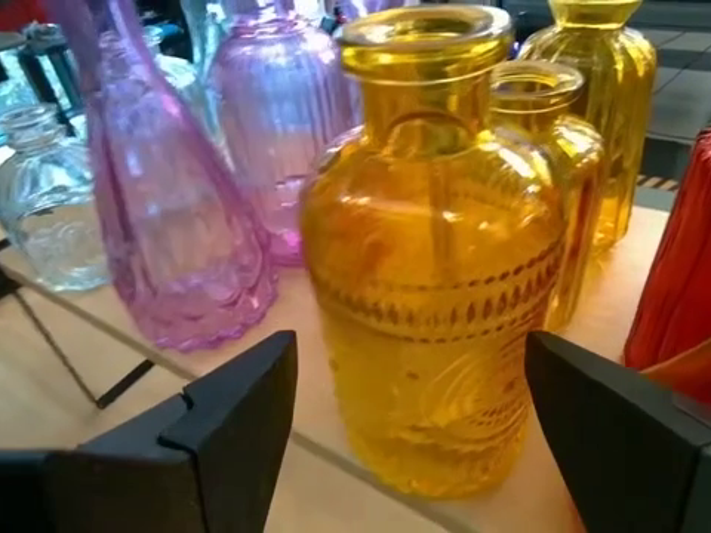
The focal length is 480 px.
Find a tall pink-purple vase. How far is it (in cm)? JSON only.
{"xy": [277, 79], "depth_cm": 19.9}
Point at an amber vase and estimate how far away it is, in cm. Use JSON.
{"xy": [434, 227], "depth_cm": 9.2}
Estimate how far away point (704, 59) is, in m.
2.691
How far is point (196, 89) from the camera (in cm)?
26.6
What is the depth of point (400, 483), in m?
0.145
